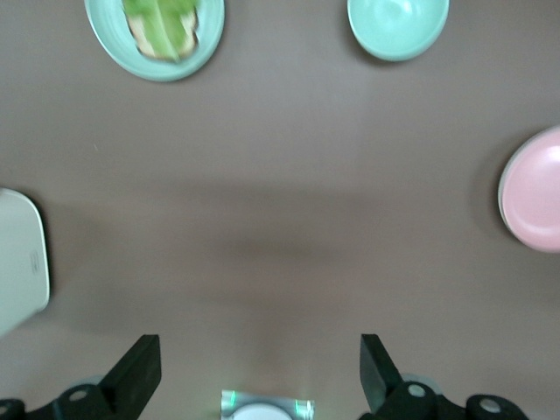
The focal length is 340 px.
**I need to know which is nearer the camera, the surface at (x=190, y=281) or the surface at (x=114, y=87). Reply in plain English.**
The surface at (x=114, y=87) is nearer the lens.

**i need the depth for the surface at (x=423, y=20)
Give it in cm. Reply in plain English.**
Close to 47.8 cm.

**how far is the surface at (x=190, y=281) from the surface at (x=423, y=20) in real life
Give it in cm. Reply in plain English.**
My estimate is 56.3 cm.

**distance from camera to the surface at (x=347, y=359)? Give it in cm. Reply in plain English.**
About 65.9 cm.

**the depth at the surface at (x=61, y=78)? Give it in cm. Reply in plain English.**
Roughly 53.2 cm.

**What's the range from the camera to the surface at (x=282, y=402)? Give it in cm. Reply in plain English.**
I'd say 69.5 cm.

**i need the depth for the surface at (x=476, y=120)
Give it in cm. Reply in plain English.**
53.3 cm or so.

